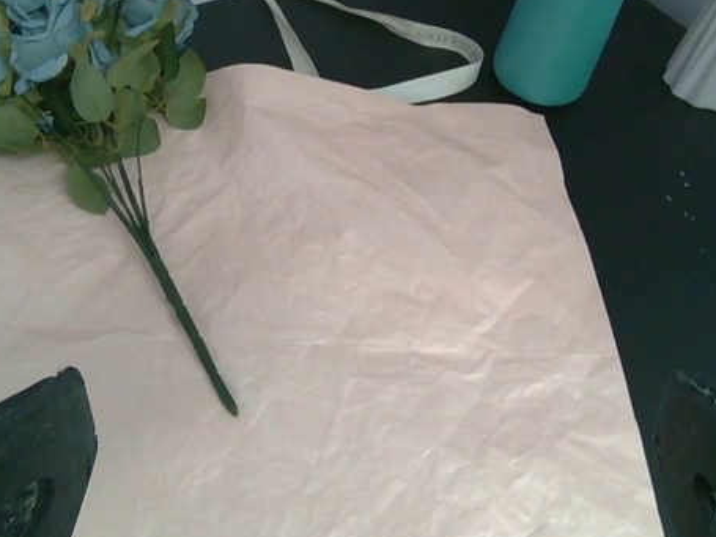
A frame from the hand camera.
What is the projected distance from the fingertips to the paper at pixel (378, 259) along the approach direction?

0.335 meters

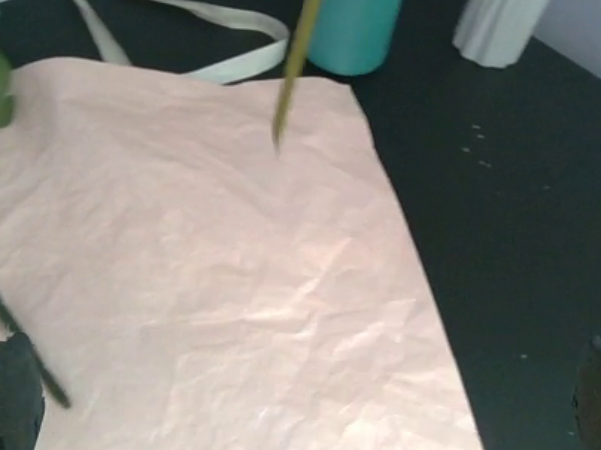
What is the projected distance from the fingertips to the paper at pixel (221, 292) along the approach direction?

0.282 meters

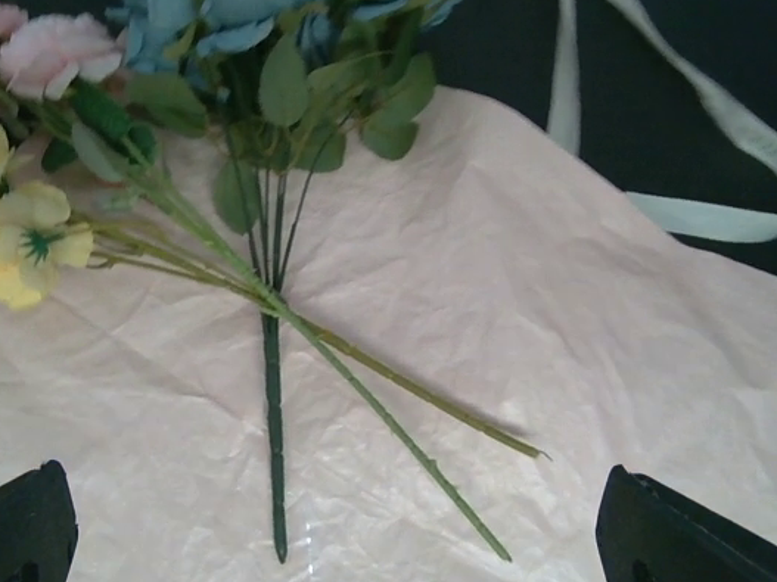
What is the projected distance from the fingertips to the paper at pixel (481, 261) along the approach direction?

0.268 meters

